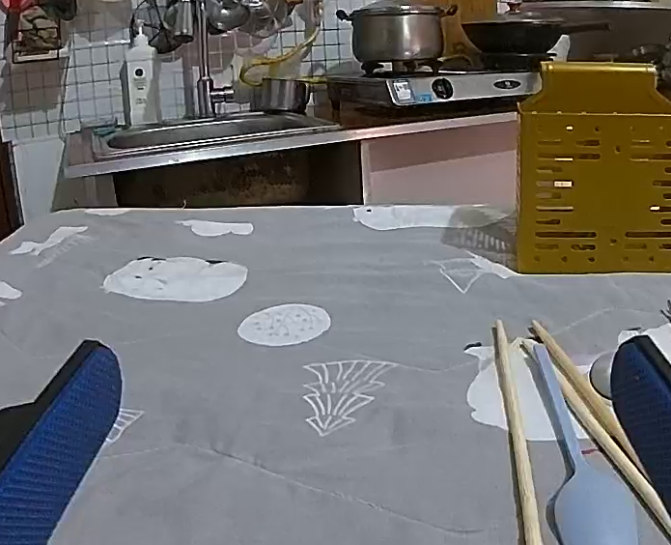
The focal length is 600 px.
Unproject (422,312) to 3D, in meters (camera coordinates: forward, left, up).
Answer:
(0.411, -0.060, -0.028)

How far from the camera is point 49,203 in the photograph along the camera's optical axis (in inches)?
61.22

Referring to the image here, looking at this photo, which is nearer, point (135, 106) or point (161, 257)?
point (161, 257)

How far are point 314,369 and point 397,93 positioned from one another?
3.553 feet

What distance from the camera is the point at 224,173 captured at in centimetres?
122.4

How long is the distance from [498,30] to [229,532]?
1635 mm

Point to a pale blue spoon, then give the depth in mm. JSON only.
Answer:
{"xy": [585, 497], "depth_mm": 223}

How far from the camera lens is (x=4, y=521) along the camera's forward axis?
7.0cm

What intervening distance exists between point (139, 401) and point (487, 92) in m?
1.32

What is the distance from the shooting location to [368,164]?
129.8cm

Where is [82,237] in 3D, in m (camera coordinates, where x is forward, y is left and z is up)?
(0.573, 0.259, 0.029)

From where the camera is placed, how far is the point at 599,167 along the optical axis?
424mm

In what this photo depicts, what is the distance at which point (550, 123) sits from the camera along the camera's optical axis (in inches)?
16.59

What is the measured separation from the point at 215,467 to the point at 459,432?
0.383 feet

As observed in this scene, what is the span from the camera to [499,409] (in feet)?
0.97

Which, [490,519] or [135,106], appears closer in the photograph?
[490,519]

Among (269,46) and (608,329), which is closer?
(608,329)

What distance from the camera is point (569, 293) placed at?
0.42m
